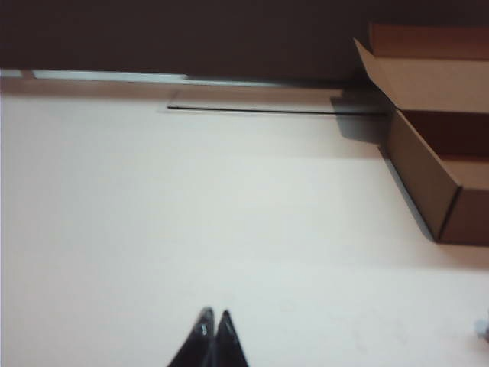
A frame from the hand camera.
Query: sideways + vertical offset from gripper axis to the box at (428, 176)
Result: Right 18.3 cm, then down 8.1 cm.
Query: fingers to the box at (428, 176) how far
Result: 31.5 cm.
